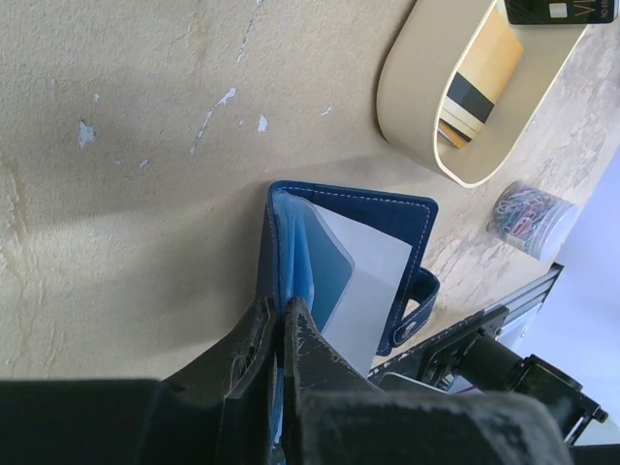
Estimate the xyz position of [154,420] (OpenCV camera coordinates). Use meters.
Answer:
(-0.012, 0.015, 0.032)

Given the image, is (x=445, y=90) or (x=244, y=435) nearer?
(x=244, y=435)

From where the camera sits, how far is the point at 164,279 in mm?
185

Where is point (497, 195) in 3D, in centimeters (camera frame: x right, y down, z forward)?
(17.6, -3.5, 39.2)

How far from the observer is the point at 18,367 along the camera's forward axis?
159 millimetres

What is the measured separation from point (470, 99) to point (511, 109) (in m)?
0.033

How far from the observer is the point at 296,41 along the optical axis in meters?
0.172

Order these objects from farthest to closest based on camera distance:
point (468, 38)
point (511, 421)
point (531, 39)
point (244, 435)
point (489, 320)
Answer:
1. point (489, 320)
2. point (531, 39)
3. point (468, 38)
4. point (244, 435)
5. point (511, 421)

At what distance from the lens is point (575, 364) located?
70.9 centimetres

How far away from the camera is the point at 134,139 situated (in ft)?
0.482

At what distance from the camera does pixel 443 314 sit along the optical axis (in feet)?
1.484

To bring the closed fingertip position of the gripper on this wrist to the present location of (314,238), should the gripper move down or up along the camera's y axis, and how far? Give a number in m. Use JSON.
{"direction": "up", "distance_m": 0.024}

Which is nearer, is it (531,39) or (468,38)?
(468,38)

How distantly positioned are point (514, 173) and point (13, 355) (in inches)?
15.86

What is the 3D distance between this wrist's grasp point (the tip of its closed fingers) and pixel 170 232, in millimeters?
62

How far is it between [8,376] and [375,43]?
0.213 meters

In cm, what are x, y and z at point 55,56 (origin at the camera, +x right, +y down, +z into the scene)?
(-7.5, -5.2, 12.0)

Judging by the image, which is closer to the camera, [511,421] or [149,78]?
[511,421]

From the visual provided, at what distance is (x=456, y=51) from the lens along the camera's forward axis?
0.176m

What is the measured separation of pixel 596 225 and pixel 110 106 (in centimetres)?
74.0

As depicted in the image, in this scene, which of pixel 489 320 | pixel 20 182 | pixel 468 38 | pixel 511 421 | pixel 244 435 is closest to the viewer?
pixel 511 421

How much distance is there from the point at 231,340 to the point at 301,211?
0.277ft

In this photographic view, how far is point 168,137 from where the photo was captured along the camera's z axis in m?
0.155

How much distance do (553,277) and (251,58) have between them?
2.369 feet

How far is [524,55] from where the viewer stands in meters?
0.255

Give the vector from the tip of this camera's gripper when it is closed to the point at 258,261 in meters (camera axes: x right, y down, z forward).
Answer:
(-0.018, -0.011, 0.072)

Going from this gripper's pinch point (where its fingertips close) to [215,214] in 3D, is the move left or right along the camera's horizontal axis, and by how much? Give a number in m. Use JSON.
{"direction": "left", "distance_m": 0.033}
